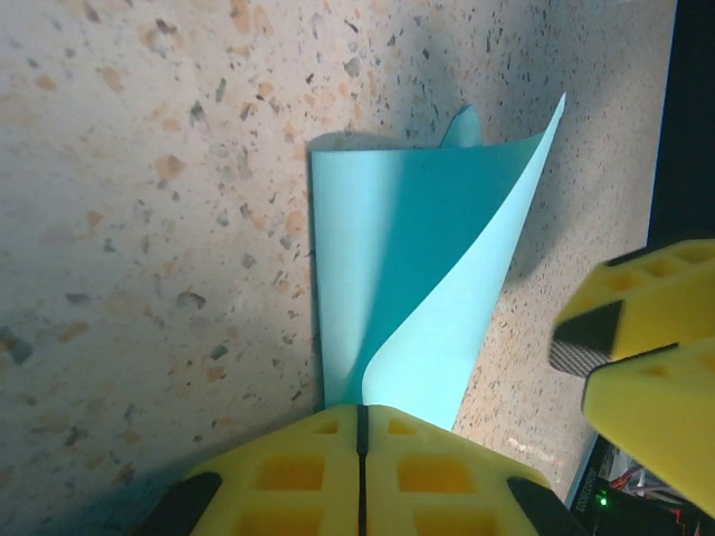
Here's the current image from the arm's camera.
The additional distance from the camera to the spot at pixel [676, 169], beyond the spot at pixel [12, 229], is 46 cm.
The direct distance between the spot at pixel [447, 96] and the spot at pixel [625, 496] works out to 41 cm.
When the spot at pixel [625, 496] and the spot at pixel [236, 26] are compared by distance to the camera, the closer is the spot at pixel [236, 26].
The range from the camera to the spot at pixel [374, 341] is 10 cm.
From the lens, the spot at pixel [447, 96] is about 11 cm away.
The distance from the camera to the spot at pixel [394, 65] is 9 cm.
The estimated distance from the spot at pixel [12, 229] to the spot at pixel [374, 341] is 7 cm.
